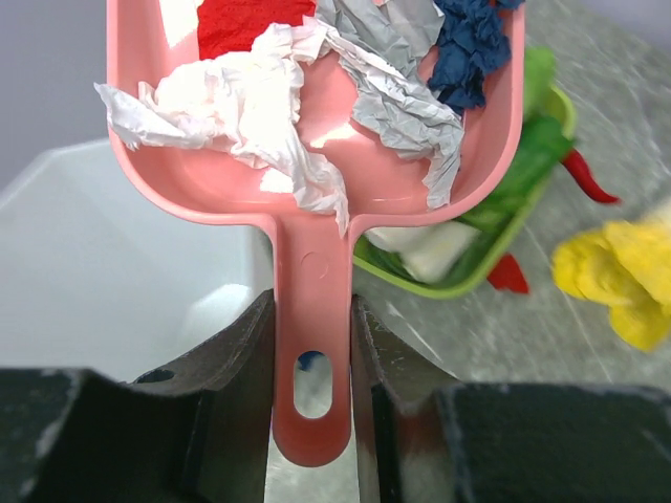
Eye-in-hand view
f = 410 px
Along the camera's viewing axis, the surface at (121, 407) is four centimetres out.
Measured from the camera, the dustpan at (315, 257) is fourteen centimetres away.
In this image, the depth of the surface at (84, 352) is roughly thirty-eight centimetres.
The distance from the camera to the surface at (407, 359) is nine centimetres.
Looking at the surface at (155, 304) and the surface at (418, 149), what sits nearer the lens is the surface at (418, 149).
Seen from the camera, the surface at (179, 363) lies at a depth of eight centimetres.
